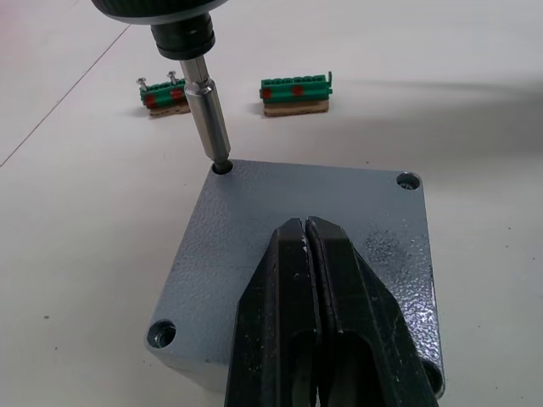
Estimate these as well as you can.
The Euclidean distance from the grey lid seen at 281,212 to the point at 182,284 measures 0.04 meters.
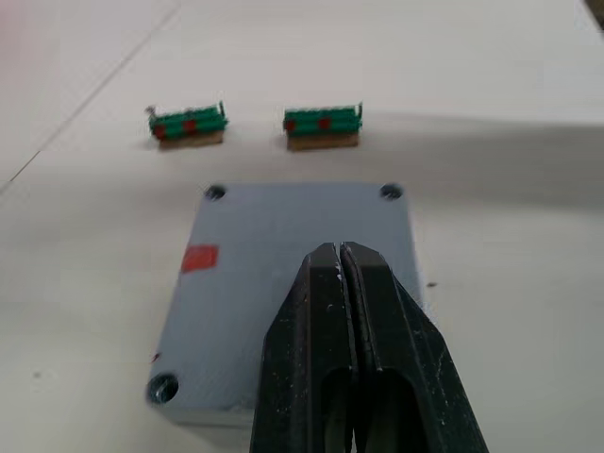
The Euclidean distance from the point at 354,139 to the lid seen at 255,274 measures 0.15 meters.
